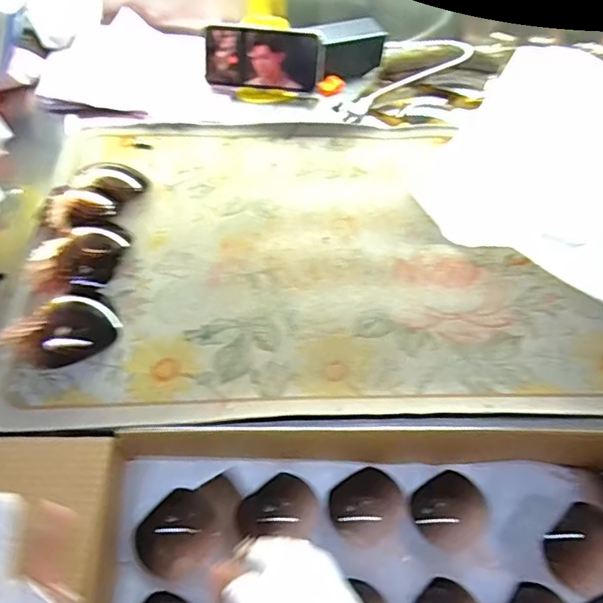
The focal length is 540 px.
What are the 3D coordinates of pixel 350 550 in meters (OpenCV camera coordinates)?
(0.040, 0.202, 0.439)

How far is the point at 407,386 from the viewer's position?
46.0 centimetres

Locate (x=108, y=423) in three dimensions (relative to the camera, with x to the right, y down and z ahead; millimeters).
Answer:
(-153, 97, 428)

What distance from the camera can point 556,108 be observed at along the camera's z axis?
672 millimetres

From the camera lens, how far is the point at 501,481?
1.538 feet

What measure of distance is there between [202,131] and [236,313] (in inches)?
11.16

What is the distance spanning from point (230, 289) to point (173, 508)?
20.2 centimetres

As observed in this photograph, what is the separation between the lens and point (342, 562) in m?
0.44

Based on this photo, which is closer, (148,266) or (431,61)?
(148,266)

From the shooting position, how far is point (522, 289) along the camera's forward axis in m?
0.53

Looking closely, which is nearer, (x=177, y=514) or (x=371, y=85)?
(x=177, y=514)

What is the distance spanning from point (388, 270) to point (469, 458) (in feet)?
0.62

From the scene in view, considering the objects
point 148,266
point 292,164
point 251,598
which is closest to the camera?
point 251,598

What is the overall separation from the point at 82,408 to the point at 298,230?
269 millimetres

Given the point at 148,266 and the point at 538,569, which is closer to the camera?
the point at 538,569

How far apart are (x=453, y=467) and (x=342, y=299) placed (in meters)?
0.18

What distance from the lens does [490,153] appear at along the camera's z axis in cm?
64.9

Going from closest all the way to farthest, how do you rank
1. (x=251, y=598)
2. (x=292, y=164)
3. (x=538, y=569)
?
(x=251, y=598) < (x=538, y=569) < (x=292, y=164)

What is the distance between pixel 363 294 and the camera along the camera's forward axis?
1.679 feet

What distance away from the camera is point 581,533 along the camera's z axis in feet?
1.50

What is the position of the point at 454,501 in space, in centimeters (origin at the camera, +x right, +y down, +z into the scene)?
(13.5, 17.6, 47.5)

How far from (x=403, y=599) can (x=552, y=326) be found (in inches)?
10.62

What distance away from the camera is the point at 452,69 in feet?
2.43
